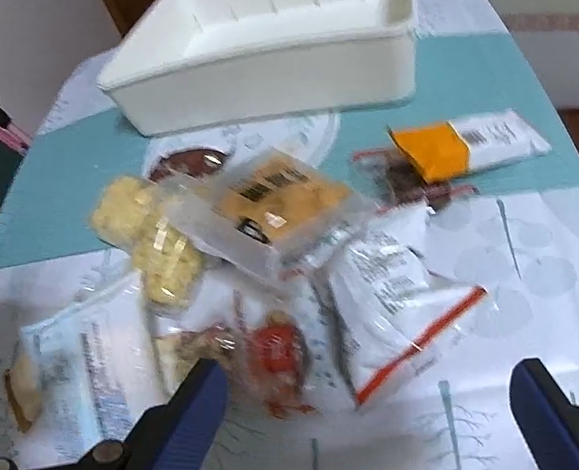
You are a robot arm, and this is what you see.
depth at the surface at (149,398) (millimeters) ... 247
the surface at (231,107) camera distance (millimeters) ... 393
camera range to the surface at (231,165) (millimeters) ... 384
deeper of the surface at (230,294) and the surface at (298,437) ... surface at (230,294)
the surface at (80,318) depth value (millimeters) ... 273
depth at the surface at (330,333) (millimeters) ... 270
